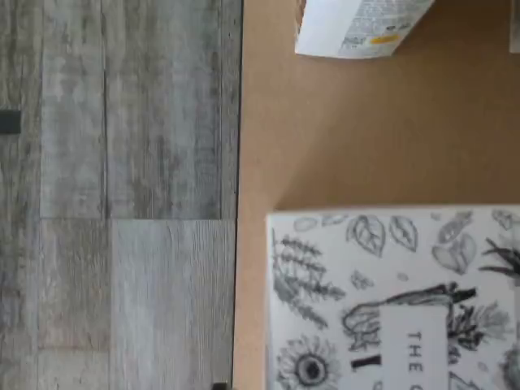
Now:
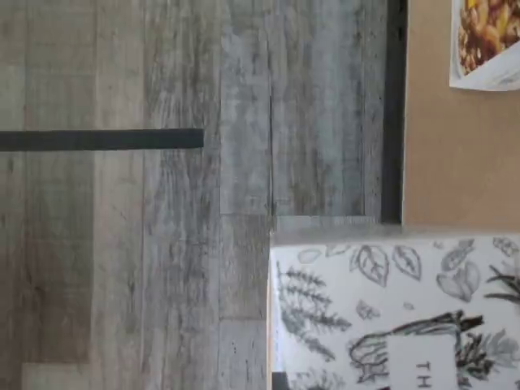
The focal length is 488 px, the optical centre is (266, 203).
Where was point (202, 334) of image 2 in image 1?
[18, 367]
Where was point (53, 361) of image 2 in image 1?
out of view
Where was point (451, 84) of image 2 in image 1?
[296, 50]
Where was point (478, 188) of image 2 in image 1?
[332, 184]
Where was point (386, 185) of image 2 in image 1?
hidden
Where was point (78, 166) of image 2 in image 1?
out of view
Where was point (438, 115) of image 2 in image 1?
[280, 89]
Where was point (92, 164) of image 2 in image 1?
out of view
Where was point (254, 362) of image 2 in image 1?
out of view
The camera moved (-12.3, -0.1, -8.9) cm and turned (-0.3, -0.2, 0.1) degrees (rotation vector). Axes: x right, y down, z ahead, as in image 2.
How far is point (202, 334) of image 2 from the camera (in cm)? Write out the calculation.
Match in image 1: (18, 367)
Lens distortion: small
With the camera's turn undone = (18, 367) rotated by (0.3, 0.2, -0.1) degrees = (21, 364)
Parallax in x = 21 - 202 = -181 px
Pixels from centre = 21 - 266 = -245 px
Depth = (focal length * move right - pixels from centre * move ahead) / parallax = (488 * (-12.3) - (-245) * (-8.9)) / (-181) = (-6002.4 - 2180.5) / (-181) = -8182.9 / (-181) = 45.2 cm
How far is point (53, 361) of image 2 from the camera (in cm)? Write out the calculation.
Match in image 1: out of view, so can't triangulate
Estimated depth ~ 45.6 cm
